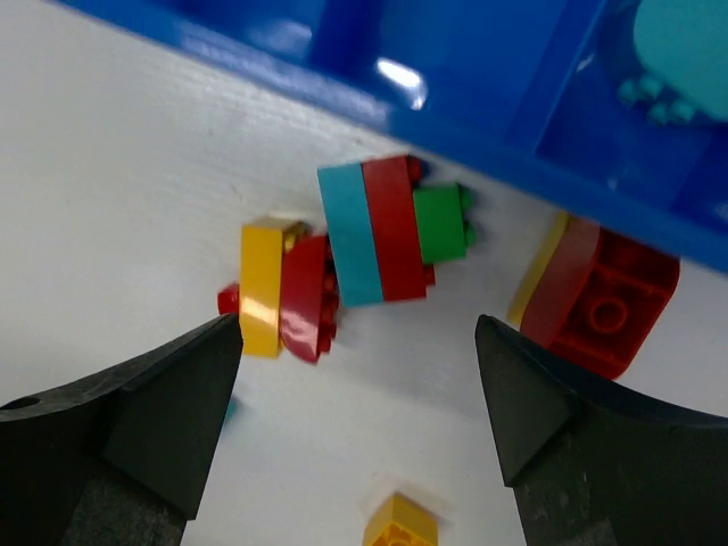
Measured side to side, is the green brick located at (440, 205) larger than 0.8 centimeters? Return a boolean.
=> True
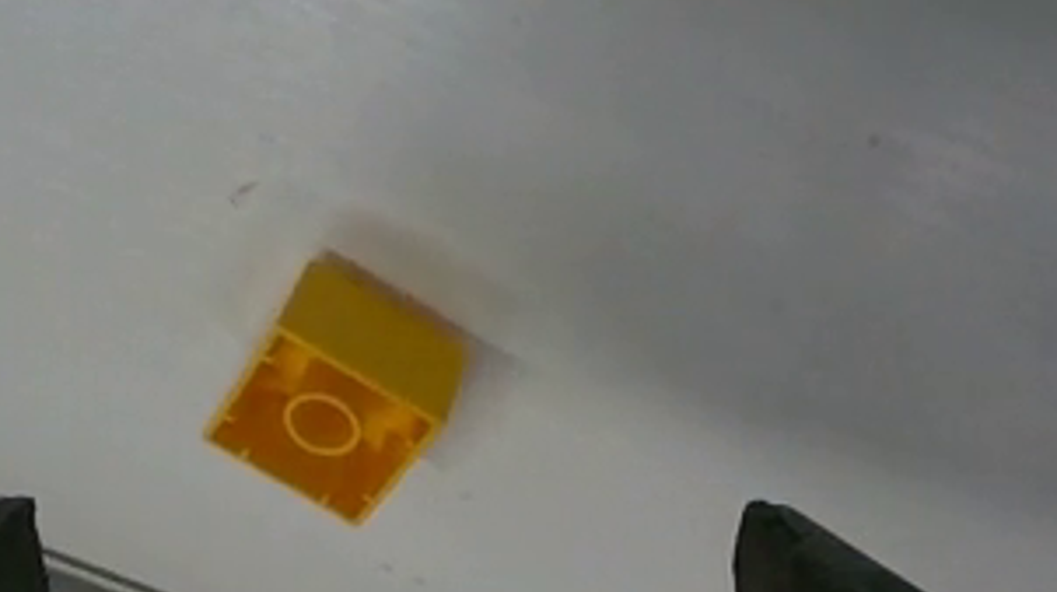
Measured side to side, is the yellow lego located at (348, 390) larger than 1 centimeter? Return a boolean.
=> True
